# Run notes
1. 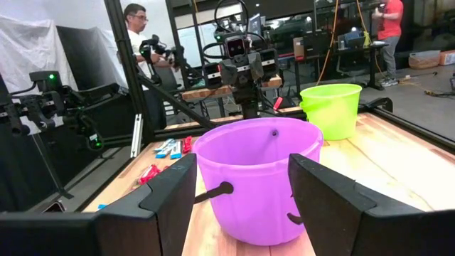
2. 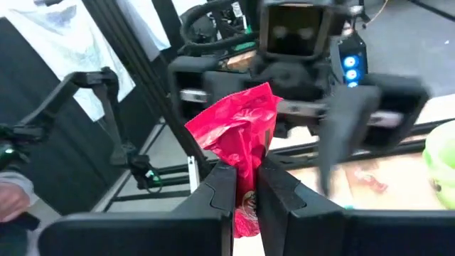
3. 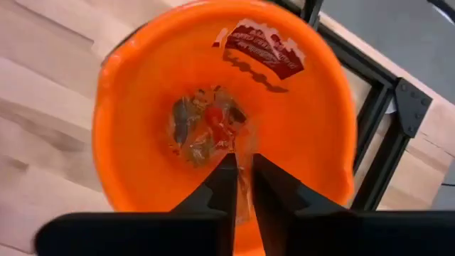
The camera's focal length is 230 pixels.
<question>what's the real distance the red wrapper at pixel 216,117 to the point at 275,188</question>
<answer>18.6 cm</answer>
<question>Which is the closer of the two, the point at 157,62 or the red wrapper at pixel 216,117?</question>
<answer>The point at 157,62</answer>
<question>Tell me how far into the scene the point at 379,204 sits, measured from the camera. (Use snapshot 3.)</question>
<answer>32.6 cm</answer>
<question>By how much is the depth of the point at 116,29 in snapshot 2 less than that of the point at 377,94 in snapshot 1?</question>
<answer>296.7 cm</answer>
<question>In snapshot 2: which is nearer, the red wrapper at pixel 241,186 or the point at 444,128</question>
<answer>The red wrapper at pixel 241,186</answer>
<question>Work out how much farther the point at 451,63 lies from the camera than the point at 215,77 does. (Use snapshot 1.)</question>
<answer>340.9 cm</answer>
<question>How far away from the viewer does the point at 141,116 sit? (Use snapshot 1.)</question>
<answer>77.5 cm</answer>
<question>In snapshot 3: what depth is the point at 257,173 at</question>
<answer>9.0 cm</answer>
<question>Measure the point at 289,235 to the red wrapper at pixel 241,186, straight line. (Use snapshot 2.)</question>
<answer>3.2 cm</answer>
